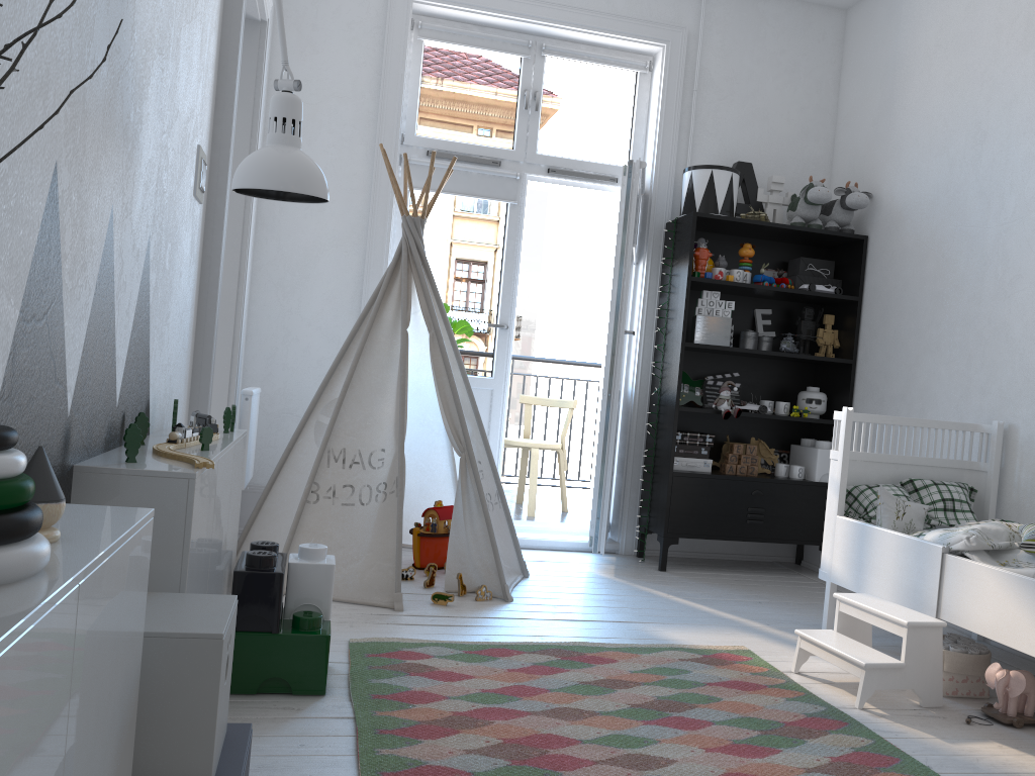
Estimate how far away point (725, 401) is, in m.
4.16
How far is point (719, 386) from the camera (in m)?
4.46
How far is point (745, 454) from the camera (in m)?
4.43
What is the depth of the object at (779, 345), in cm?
443.1
